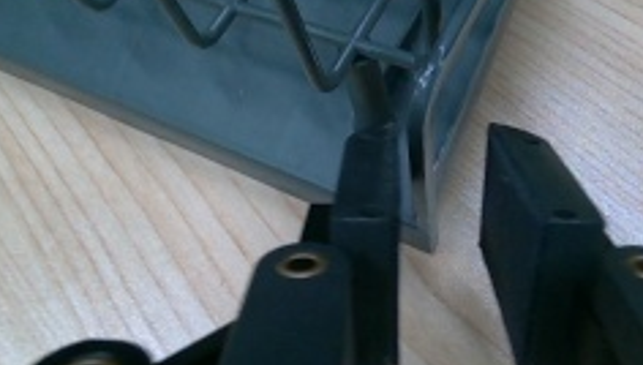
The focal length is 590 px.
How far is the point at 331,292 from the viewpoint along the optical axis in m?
0.067

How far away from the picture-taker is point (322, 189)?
0.416ft

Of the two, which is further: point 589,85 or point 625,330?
point 589,85

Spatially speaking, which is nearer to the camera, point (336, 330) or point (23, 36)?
point (336, 330)

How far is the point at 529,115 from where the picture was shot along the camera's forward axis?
14.2 centimetres

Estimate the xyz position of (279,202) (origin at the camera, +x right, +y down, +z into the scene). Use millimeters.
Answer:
(-9, 5, 141)

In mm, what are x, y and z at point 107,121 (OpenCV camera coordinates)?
(-58, -17, 170)

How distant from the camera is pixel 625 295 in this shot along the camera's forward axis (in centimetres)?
6.3

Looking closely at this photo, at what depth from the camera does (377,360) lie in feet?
0.261

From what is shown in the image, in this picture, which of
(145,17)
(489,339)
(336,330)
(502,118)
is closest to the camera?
(336,330)

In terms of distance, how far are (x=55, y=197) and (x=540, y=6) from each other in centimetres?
13.9

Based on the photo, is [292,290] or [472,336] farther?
[472,336]

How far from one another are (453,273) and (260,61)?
2.85 inches

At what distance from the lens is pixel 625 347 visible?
0.061m

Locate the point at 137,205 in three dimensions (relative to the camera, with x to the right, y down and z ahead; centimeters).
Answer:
(-4.6, 0.6, 15.7)

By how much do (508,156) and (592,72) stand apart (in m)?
0.070

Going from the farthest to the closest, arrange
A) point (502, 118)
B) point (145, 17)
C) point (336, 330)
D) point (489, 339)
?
point (145, 17)
point (502, 118)
point (489, 339)
point (336, 330)

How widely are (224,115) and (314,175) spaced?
0.033 m

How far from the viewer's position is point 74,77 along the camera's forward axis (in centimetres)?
16.9

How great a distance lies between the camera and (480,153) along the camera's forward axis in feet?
0.462

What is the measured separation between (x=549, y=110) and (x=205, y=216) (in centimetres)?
8.9

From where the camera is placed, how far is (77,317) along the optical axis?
0.147m
